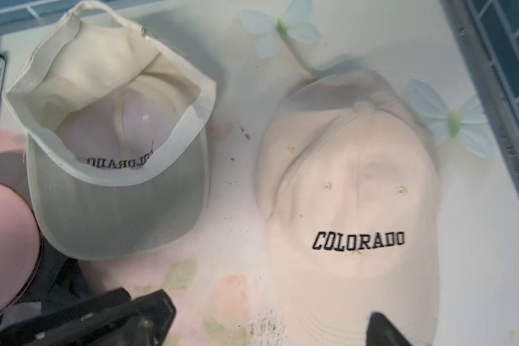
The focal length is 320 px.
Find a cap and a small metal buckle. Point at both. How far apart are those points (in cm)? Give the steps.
Cap: at (350, 194), depth ≈ 29.8 cm
Small metal buckle: at (146, 33), depth ≈ 37.6 cm
Gap in the image plane ≈ 26.9 cm
Depth gap = 37.6 - 29.8 = 7.8 cm
Distance = sqrt(gap in the image plane^2 + depth gap^2) = sqrt(26.9^2 + 7.8^2) = 28.0 cm
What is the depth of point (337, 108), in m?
0.295
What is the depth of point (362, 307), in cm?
33.1
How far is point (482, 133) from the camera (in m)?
0.379
